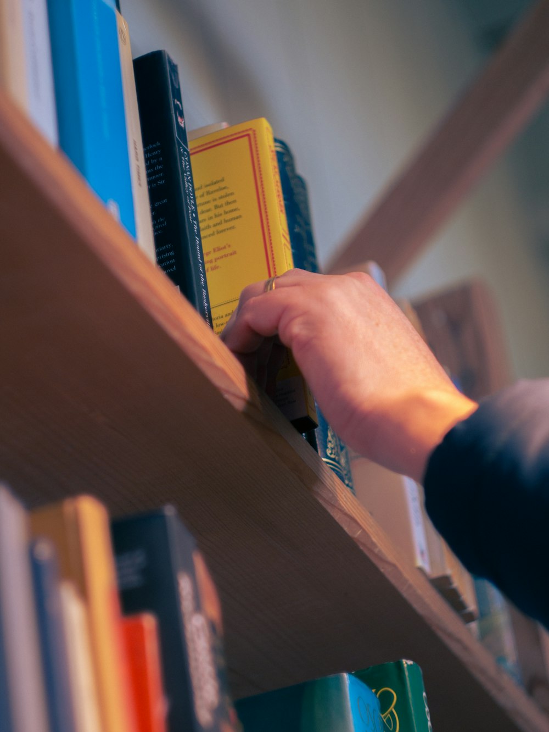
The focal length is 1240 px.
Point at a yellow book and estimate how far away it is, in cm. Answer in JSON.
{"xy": [246, 233], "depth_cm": 73.7}
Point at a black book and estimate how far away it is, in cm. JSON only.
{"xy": [171, 178], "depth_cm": 66.3}
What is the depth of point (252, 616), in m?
0.75
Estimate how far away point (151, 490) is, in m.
0.64
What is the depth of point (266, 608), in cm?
75.3
